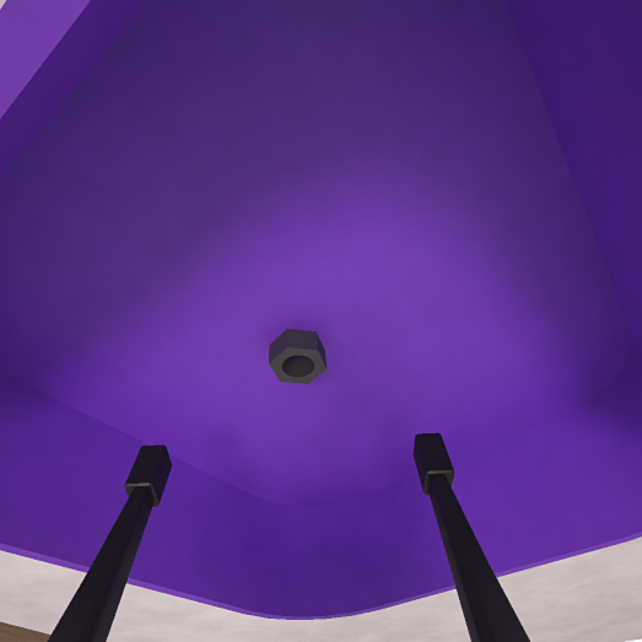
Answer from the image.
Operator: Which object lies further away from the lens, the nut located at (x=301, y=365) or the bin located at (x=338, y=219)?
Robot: the nut
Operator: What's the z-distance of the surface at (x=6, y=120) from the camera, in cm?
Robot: 6.2 cm
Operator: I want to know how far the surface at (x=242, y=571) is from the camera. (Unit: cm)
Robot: 21.6 cm
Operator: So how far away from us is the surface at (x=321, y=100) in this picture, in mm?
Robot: 112 mm
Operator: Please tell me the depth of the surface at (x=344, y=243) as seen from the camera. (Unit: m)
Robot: 0.141 m
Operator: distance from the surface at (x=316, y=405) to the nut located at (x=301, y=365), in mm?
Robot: 33 mm
